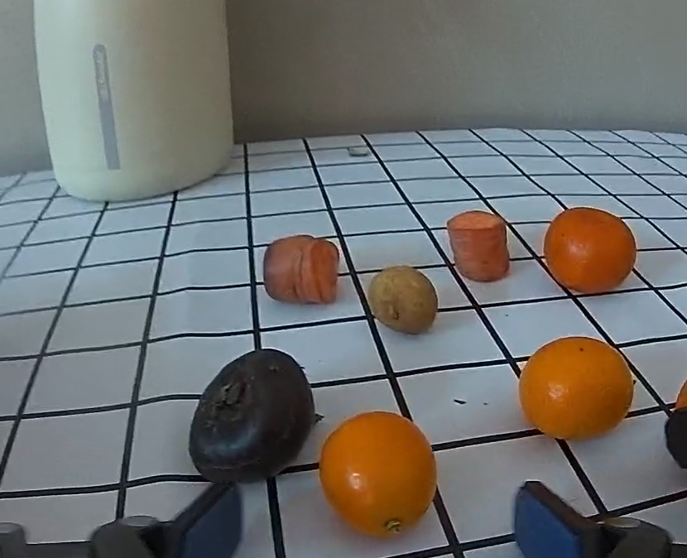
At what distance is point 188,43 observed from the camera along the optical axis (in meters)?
0.36

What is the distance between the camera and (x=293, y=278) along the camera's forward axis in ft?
0.85

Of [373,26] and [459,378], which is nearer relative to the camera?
[459,378]

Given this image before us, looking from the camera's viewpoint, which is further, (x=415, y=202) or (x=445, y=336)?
(x=415, y=202)

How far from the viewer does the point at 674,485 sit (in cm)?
16.9

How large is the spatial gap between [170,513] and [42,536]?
4.2 cm

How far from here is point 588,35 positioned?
1.689 feet

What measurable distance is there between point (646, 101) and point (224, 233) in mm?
450

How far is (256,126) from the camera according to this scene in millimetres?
513

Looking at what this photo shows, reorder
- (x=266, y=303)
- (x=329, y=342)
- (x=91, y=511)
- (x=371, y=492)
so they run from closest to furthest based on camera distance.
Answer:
(x=371, y=492), (x=91, y=511), (x=329, y=342), (x=266, y=303)

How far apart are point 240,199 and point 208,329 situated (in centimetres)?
14.6

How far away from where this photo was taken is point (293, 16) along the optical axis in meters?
0.48

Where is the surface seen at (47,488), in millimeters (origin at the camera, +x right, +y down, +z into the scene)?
(-97, 65, 176)

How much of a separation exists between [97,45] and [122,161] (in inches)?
3.04

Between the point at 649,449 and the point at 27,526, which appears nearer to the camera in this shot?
the point at 27,526

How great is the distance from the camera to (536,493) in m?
0.12

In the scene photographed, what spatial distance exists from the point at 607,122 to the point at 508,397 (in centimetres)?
44.4

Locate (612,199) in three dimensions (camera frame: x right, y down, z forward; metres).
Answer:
(0.177, -0.055, 0.381)

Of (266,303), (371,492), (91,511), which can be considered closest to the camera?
(371,492)

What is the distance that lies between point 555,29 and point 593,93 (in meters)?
0.07

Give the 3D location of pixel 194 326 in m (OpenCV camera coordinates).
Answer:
(-0.064, 0.019, 0.258)

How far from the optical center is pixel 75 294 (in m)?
0.29

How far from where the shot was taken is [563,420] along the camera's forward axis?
180 millimetres
